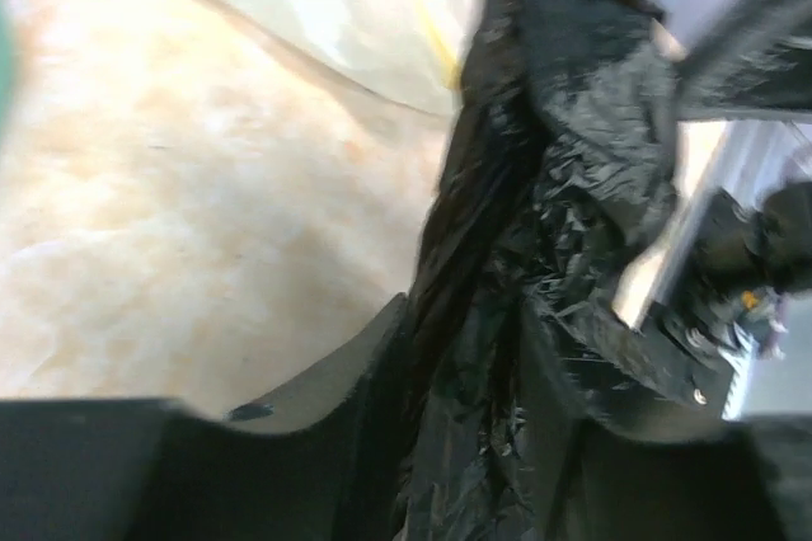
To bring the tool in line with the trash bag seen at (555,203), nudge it right.
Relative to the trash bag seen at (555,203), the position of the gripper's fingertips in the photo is lower.
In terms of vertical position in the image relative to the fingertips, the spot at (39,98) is further up.
